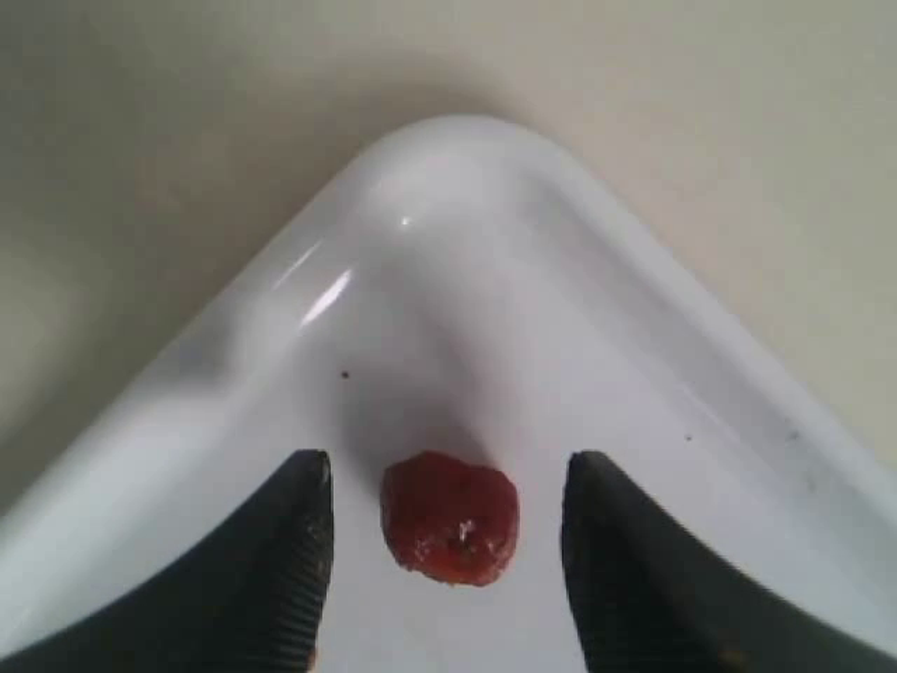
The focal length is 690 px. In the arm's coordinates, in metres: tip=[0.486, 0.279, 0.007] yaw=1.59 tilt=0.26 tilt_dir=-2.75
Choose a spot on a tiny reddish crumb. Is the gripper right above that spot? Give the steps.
Tiny reddish crumb: pixel (450, 512)
Going straight down, the gripper lands at: (447, 475)
Gap right in the image ≈ 0.001 m
Gap up in the image ≈ -0.006 m
Image right, in the arm's axes = (cos(yaw), sin(yaw)) = (cos(1.59), sin(1.59)) = (-0.019, 1.000)
Image up, in the arm's axes = (-sin(yaw), cos(yaw)) = (-1.000, -0.019)
Move = gap right × image right + gap up × image up = 0.001 × (-0.019, 1.000) + (-0.006) × (-1.000, -0.019) = (0.006, 0.001) m
New position = tip + move = (0.486, 0.279) + (0.006, 0.001) = (0.492, 0.280) m
Length of the move = √(0.006² + 0.001²) = 0.006 m
Lined up (within 0.02 m)? 0.006 < 0.02, so yes
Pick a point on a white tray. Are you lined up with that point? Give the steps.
White tray: pixel (499, 311)
Going straight down, the gripper lands at: (447, 475)
Gap right in the image ≈ 0.009 m
Gap up in the image ≈ 0.029 m
Image right, in the arm's axes = (cos(yaw), sin(yaw)) = (cos(1.59), sin(1.59)) = (-0.019, 1.000)
Image up, in the arm's axes = (-sin(yaw), cos(yaw)) = (-1.000, -0.019)
Move = gap right × image right + gap up × image up = 0.009 × (-0.019, 1.000) + 0.029 × (-1.000, -0.019) = (-0.029, 0.008) m
New position = tip + move = (0.486, 0.279) + (-0.029, 0.008) = (0.457, 0.287) m
Length of the move = √((-0.029)² + 0.008²) = 0.030 m
Lined up (within 0.02 m)? 0.030 ≥ 0.02, so no
